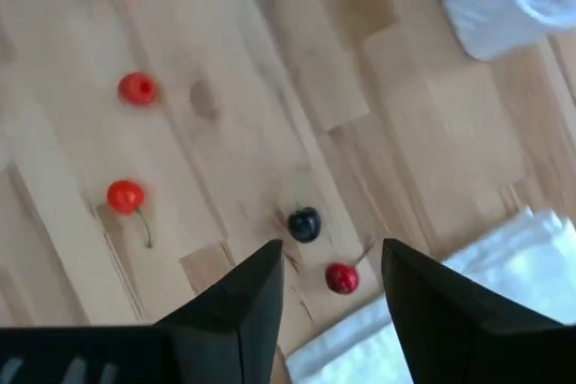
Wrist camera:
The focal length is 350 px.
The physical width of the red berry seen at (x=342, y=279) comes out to 2 centimetres.
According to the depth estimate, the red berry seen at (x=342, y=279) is 24 centimetres from the camera.
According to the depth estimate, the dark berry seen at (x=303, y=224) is 24 centimetres from the camera.
